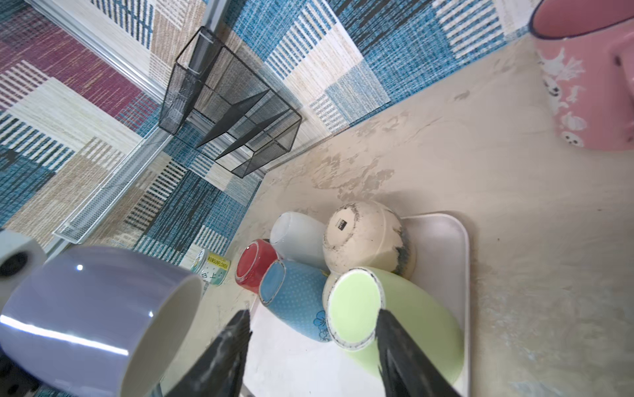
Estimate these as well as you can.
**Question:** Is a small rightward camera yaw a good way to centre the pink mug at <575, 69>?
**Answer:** yes

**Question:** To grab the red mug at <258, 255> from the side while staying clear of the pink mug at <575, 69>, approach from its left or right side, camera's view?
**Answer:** left

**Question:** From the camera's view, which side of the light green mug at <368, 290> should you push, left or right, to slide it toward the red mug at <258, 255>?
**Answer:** right

